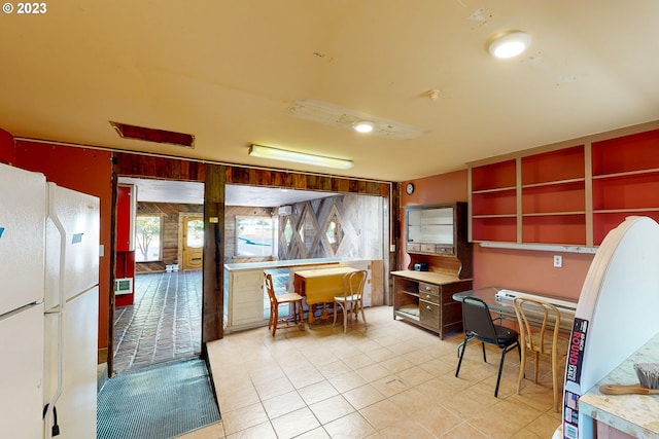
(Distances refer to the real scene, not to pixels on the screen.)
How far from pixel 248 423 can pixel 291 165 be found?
9.21 feet

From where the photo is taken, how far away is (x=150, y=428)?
207 centimetres

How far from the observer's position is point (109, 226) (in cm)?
287

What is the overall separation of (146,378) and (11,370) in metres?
2.49

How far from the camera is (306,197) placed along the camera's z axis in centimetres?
800

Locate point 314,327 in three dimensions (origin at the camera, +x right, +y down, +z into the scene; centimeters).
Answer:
(-22, 159, 400)

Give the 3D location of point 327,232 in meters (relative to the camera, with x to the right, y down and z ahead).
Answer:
(-0.04, 0.37, 7.43)

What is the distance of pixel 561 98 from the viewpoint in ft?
5.90

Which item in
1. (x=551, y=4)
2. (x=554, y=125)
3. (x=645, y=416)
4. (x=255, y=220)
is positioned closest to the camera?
(x=645, y=416)

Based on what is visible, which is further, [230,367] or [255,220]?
[255,220]

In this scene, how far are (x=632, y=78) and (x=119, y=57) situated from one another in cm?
279

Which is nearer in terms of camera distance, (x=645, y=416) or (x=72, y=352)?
(x=645, y=416)

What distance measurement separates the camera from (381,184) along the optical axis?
4953 mm

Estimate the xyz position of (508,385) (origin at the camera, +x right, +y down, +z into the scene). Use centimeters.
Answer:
(165, 153, 251)

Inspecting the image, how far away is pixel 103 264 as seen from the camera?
9.29ft

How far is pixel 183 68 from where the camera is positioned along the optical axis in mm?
1455

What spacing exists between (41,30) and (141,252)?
9.34m

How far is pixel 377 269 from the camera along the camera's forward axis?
5113 millimetres

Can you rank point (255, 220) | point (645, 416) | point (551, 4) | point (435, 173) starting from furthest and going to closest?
1. point (255, 220)
2. point (435, 173)
3. point (551, 4)
4. point (645, 416)

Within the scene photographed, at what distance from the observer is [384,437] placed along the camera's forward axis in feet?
6.28

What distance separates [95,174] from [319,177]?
272 centimetres

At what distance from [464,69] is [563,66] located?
1.68 feet

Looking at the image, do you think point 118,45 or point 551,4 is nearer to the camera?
point 551,4
